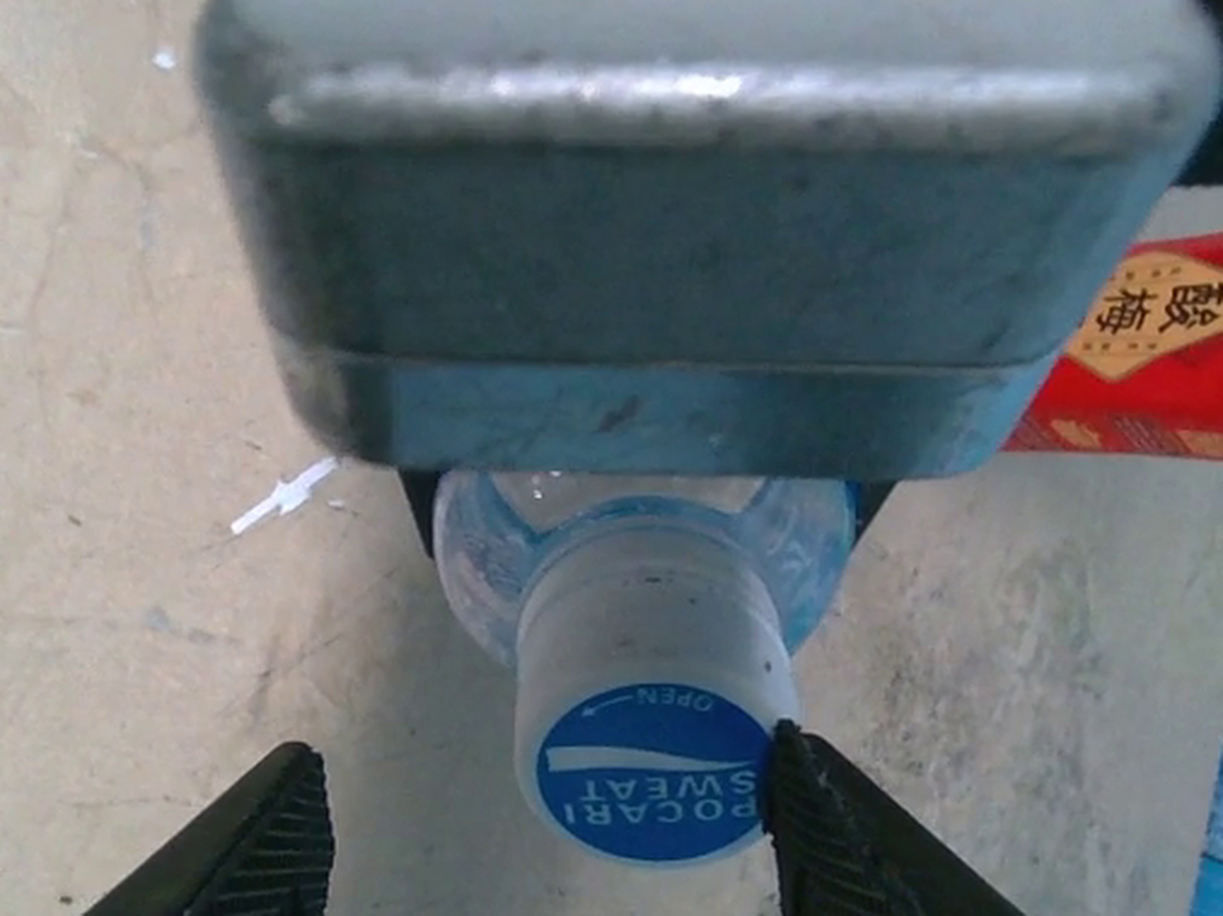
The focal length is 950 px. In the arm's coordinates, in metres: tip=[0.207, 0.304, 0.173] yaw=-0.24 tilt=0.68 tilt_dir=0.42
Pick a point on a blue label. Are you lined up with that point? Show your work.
Blue label: at (646, 767)
Spot straight below the gripper: (189, 553)
Error right in the picture ≈ 0.016 m
Error up in the picture ≈ -0.002 m
Picture right, in the arm's axes = (cos(yaw), sin(yaw)) = (cos(-0.24), sin(-0.24)) = (0.971, -0.238)
Picture up, in the arm's axes = (-sin(yaw), cos(yaw)) = (0.238, 0.971)
Move = error right · picture right + error up · picture up = 0.016 · (0.971, -0.238) + (-0.002) · (0.238, 0.971) = (0.015, -0.006) m
Target = tip + move = (0.207, 0.304) + (0.015, -0.006) = (0.222, 0.298) m
Distance to move = √(0.015² + (-0.006)²) = 0.016 m
Lined up (within 0.02 m)? 0.016 < 0.02, so yes
